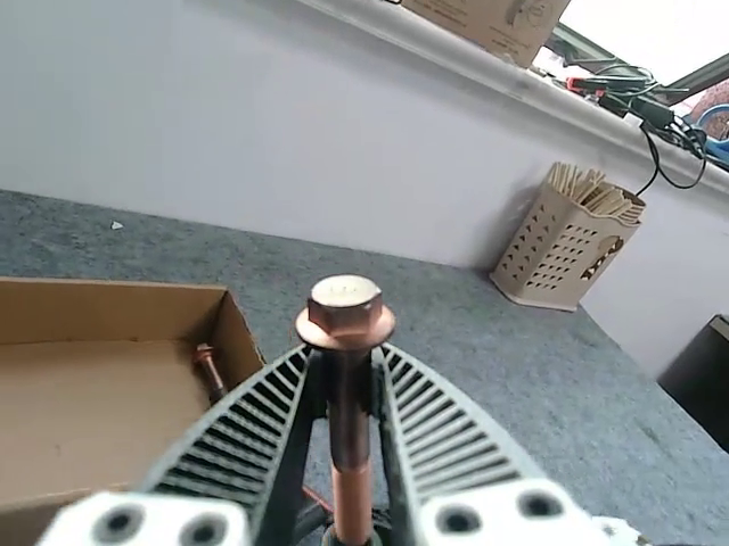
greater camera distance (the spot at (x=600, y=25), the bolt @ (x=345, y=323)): the spot at (x=600, y=25)
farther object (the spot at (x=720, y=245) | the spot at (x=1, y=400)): the spot at (x=720, y=245)
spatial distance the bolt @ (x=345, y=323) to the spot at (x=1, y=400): 27 cm
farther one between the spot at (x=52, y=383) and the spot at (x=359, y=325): the spot at (x=52, y=383)
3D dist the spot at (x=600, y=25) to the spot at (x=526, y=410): 97 cm
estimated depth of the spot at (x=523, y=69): 55 cm
